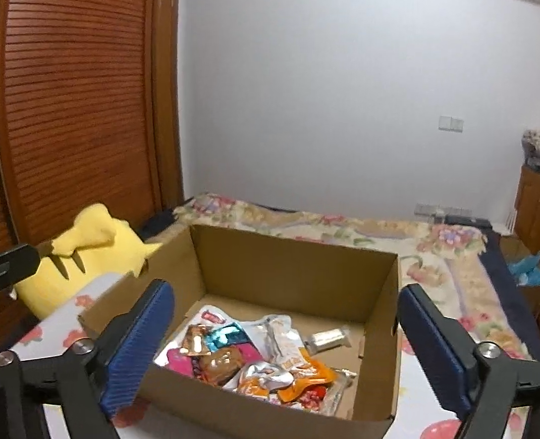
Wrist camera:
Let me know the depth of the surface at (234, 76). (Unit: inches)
79.3
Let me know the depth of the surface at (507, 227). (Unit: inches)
67.5
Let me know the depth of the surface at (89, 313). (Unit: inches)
11.1
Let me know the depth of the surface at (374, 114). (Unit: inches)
71.8
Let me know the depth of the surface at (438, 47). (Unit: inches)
59.1
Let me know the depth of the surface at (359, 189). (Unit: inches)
81.3
